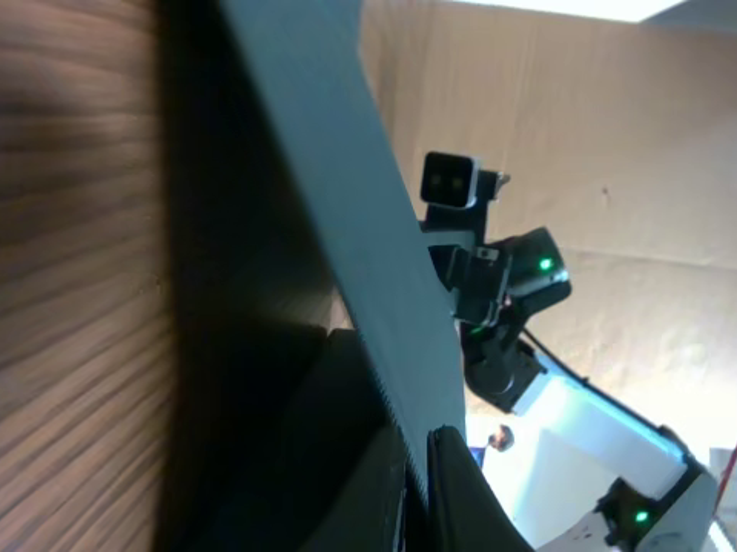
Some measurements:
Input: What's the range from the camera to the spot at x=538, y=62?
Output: about 86.8cm
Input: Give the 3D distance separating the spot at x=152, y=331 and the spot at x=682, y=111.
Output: about 100.5cm
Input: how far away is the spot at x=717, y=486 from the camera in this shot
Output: about 45.3cm
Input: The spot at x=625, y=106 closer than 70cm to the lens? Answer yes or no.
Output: no
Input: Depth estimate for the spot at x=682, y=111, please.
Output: about 84.6cm
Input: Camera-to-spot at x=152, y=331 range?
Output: about 11.7cm
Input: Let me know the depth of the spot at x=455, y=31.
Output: about 87.9cm
